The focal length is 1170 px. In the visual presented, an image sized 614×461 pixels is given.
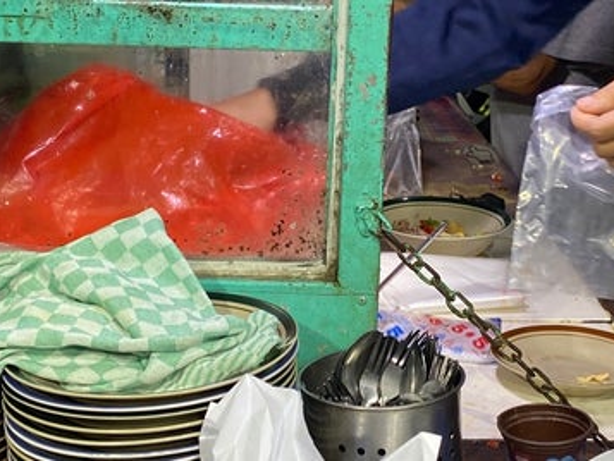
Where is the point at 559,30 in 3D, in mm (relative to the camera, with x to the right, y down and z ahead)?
(463, -367, 2146)

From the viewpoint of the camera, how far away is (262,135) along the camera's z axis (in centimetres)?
132

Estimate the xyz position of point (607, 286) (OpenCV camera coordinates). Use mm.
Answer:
(526, 98, 2047)

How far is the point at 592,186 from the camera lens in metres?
2.20

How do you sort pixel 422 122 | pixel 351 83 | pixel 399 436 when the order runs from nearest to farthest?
pixel 399 436 < pixel 351 83 < pixel 422 122

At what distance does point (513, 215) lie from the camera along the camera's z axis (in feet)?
7.80

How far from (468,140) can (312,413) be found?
2.10m

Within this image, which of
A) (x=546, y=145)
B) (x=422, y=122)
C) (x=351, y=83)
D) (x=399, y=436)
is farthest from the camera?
(x=422, y=122)

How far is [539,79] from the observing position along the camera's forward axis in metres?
2.72

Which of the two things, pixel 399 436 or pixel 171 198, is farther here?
pixel 171 198

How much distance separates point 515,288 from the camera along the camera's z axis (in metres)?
1.96

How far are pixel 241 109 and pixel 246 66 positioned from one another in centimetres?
8

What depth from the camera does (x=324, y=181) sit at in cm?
128

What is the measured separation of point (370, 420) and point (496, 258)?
1150mm

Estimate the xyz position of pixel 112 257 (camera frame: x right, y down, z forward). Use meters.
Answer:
(-0.19, 0.03, 1.14)

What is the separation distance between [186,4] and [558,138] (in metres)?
1.19

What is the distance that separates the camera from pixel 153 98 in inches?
52.3

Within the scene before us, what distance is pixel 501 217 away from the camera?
2.31m

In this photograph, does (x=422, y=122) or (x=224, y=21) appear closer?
(x=224, y=21)

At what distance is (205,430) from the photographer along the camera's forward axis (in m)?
1.00

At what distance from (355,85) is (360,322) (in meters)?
0.27

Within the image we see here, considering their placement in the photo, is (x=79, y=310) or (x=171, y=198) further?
(x=171, y=198)

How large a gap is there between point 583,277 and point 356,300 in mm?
876
